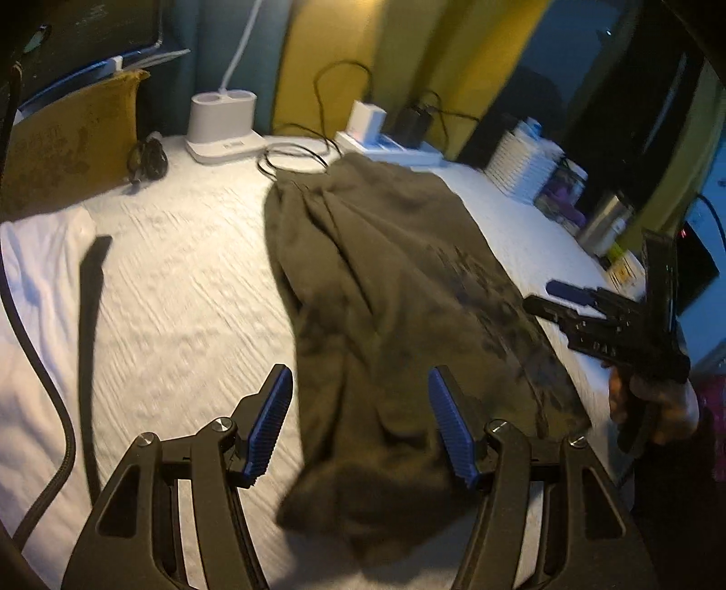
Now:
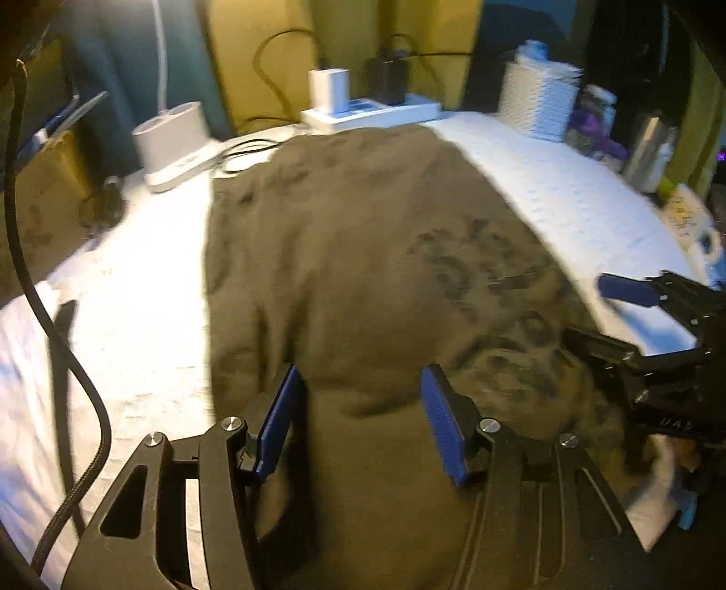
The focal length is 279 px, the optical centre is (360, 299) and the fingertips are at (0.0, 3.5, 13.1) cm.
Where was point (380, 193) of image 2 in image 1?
[407, 218]
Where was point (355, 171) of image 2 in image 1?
[391, 196]
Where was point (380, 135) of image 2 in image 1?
[409, 172]
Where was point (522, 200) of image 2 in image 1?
[497, 246]
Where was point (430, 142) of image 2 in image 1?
[443, 190]
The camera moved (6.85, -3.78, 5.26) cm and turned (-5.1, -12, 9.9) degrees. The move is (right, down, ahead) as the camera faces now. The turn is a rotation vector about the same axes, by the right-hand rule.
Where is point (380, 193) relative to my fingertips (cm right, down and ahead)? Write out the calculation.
Match in image 1: (407, 218)
Lens distortion: small
Without the rotation = (407, 218) rotated by (5.1, 12, -9.9) degrees = (454, 172)
Parallax in x = 454 - 380 = 74 px
Pixels from centre = 454 - 360 = 94 px
Depth = (focal length * move right - pixels from centre * move ahead) / parallax = (279 * 6.85 - 94 * 5.26) / 74 = (1911.15 - 494.44) / 74 = 1416.71 / 74 = 19.1 cm
Right of the camera ≈ 1.5 cm
Down from the camera ≈ -7.7 cm
Offset = (right, down, depth) - fingertips = (1.5, -7.7, 19.1) - (0.0, 3.5, 13.1) = (1.5, -11.2, 6.0) cm
Would the fingertips close on that exact spot? no
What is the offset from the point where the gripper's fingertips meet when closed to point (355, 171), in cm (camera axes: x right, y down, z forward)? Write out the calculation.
Match in image 1: (391, 196)
Lens distortion: small
Without the rotation = (391, 196) rotated by (5.1, 12, -9.9) degrees = (432, 152)
Parallax in x = 432 - 355 = 77 px
Pixels from centre = 432 - 360 = 72 px
Depth = (focal length * move right - pixels from centre * move ahead) / parallax = (279 * 6.85 - 72 * 5.26) / 77 = (1911.15 - 378.72) / 77 = 1532.43 / 77 = 19.9 cm
Right of the camera ≈ -0.4 cm
Down from the camera ≈ -9.8 cm
Offset = (right, down, depth) - fingertips = (-0.4, -9.8, 19.9) - (0.0, 3.5, 13.1) = (-0.4, -13.3, 6.8) cm
Would the fingertips close on that exact spot? no
